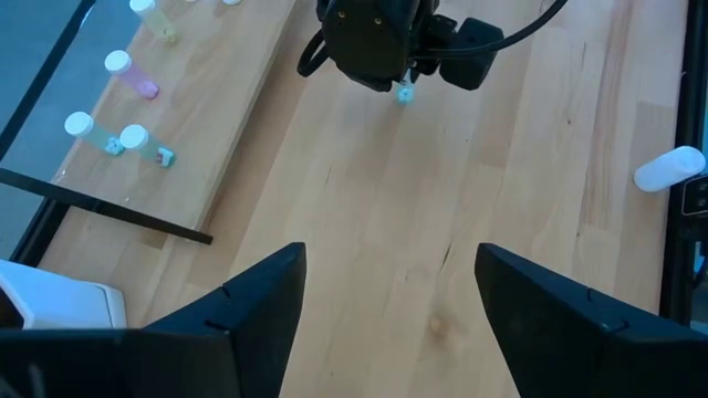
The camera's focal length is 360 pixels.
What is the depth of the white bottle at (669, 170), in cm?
38.4
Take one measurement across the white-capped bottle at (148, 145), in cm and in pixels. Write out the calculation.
Real size: about 6.5 cm
Endpoints: (123, 131), (173, 159)
Apparent size = sqrt((173 - 123)^2 + (159 - 131)^2) = 57 px
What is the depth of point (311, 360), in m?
0.393
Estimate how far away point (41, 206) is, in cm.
44.4
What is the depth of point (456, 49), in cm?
31.2
